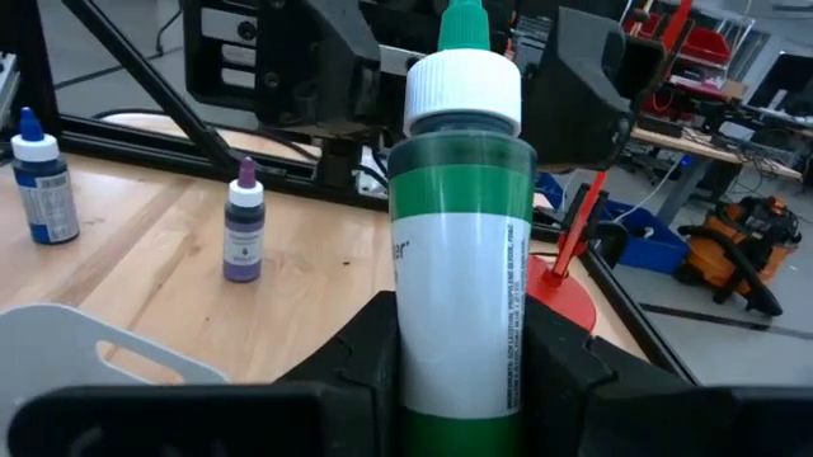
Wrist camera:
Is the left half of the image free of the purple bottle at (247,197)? no
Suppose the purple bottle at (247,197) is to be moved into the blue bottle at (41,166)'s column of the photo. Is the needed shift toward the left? yes
